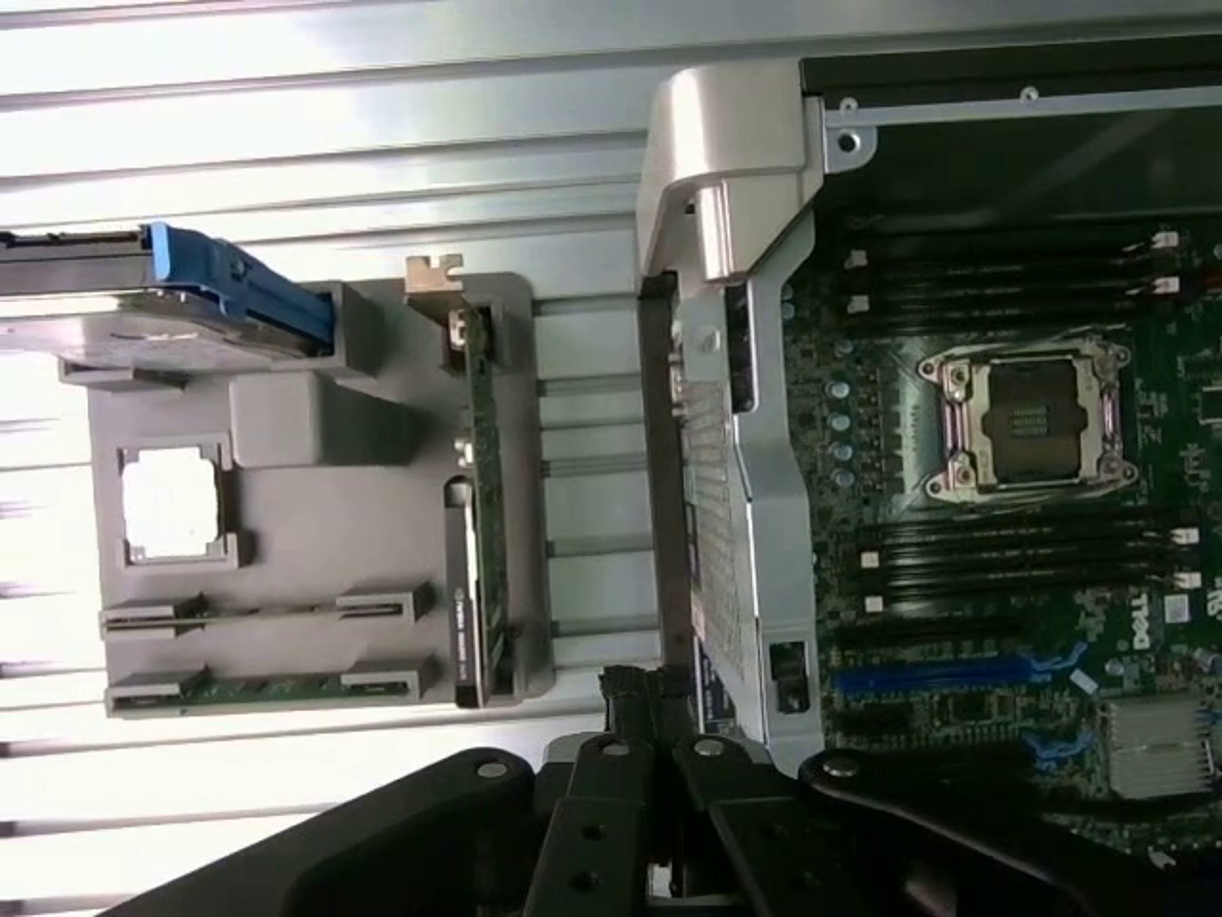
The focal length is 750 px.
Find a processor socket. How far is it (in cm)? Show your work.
Pixel: (1028, 411)
Endpoints: (941, 427), (1119, 415)
Size in pixels = √((1119 − 941)² + (427 − 415)²) = 178 px
True size ≈ 8.4 cm
Depth = focal length × true size / size in pixels = 750 × 8.4 / 178 = 35.4 cm
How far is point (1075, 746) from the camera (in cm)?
34.7
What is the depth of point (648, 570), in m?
0.373
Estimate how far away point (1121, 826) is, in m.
0.359
